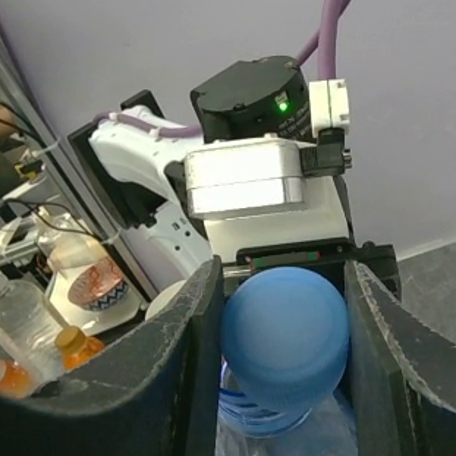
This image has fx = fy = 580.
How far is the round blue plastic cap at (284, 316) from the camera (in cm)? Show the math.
Actual size: about 3.3 cm
Edge pixels: (284, 267), (284, 409)
Apparent size = 409 - 267 = 142 px
Distance = focal length * actual size / apparent size = 580 * 3.3 / 142 = 13.5 cm
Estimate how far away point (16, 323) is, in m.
0.843
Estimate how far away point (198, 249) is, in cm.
59.7
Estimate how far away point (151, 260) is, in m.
0.938
